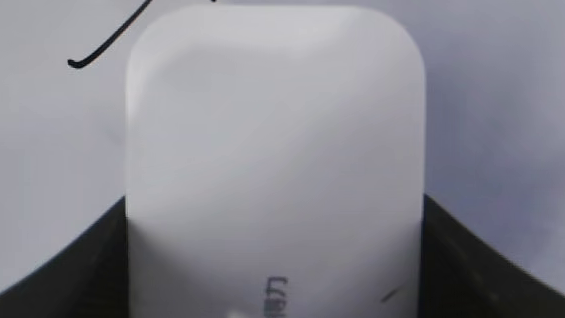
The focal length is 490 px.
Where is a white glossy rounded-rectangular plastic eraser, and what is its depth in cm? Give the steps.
Position in the image: (276, 120)
Edges: (126, 191), (422, 194)
Size in the image = sqrt((422 - 126)^2 + (194 - 191)^2) = 296 px
Actual size: about 6.0 cm
Depth = focal length * actual size / size in the image = 490 * 6.0 / 296 = 9.9 cm
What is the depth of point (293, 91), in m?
0.098
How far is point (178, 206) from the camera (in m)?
0.100
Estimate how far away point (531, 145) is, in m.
0.169
